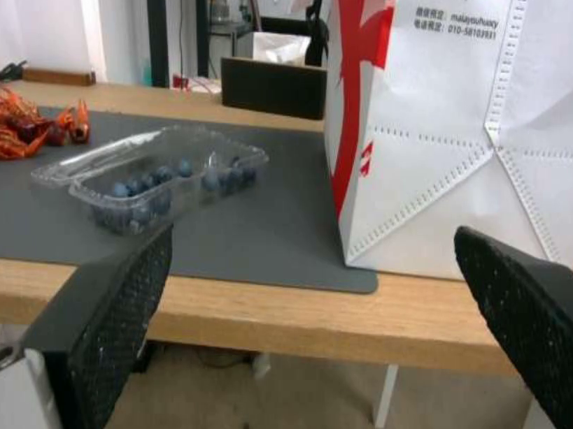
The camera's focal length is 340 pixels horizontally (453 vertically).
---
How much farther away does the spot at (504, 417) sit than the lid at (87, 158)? 31.4 inches
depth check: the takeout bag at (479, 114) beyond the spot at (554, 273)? Yep
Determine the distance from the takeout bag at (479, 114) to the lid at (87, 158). 15.3 inches
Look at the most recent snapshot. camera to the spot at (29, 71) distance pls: 31.5 inches
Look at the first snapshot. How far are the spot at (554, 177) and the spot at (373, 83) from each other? 5.6 inches
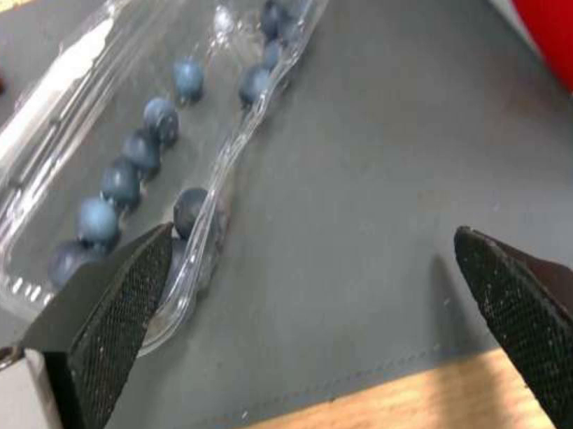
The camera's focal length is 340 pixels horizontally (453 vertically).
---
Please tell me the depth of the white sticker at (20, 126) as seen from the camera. 7.6 inches
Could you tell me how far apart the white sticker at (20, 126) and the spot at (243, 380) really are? 6.9 inches
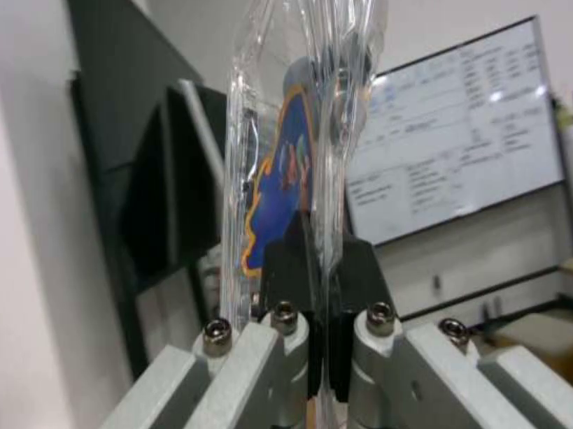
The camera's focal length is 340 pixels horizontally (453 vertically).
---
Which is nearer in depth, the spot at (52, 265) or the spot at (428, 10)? The spot at (52, 265)
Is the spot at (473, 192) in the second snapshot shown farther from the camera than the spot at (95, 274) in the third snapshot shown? Nope
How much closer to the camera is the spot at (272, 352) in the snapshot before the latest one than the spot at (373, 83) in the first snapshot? 4.6 inches
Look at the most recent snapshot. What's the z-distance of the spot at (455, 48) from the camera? 91.9 inches
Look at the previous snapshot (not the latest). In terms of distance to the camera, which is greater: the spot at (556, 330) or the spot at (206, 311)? The spot at (206, 311)
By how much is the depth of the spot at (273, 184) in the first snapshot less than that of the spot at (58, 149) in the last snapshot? 14.2 inches
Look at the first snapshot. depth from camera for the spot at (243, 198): 15.7 inches
